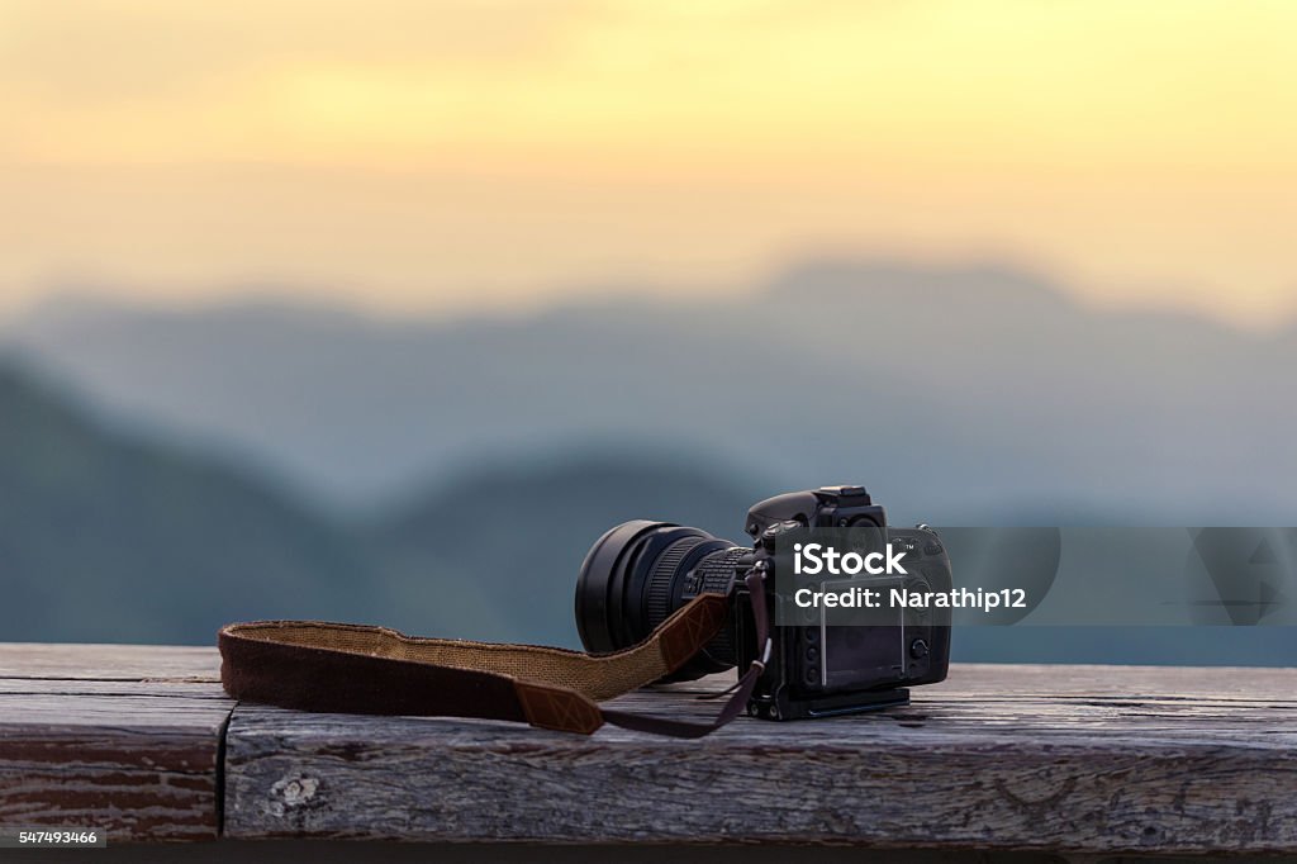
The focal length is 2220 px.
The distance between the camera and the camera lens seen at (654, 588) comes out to 138 cm.
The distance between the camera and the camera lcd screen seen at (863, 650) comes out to 130 cm.
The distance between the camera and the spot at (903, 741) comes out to 122 cm.
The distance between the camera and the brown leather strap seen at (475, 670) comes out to 124 cm.
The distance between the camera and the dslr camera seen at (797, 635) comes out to 128 cm.
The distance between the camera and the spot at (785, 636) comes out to 128 cm.
